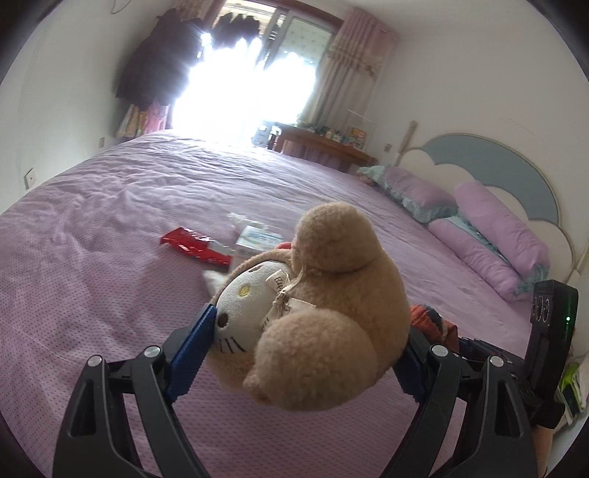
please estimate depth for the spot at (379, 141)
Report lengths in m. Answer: 2.16 meters
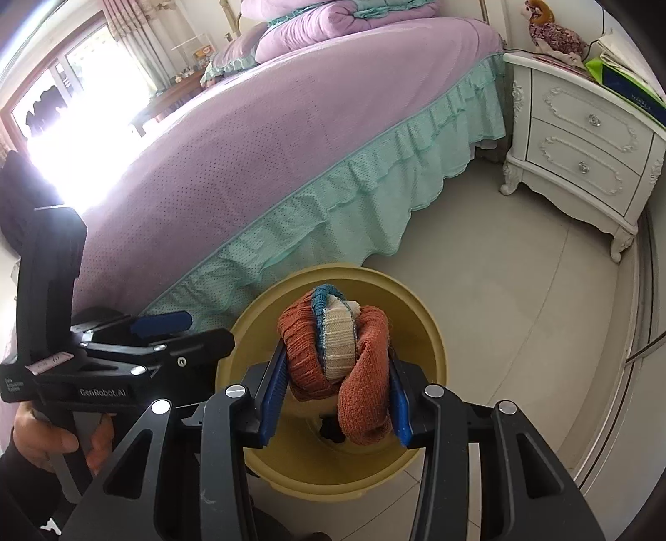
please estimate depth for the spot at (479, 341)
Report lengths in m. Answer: 0.48 meters
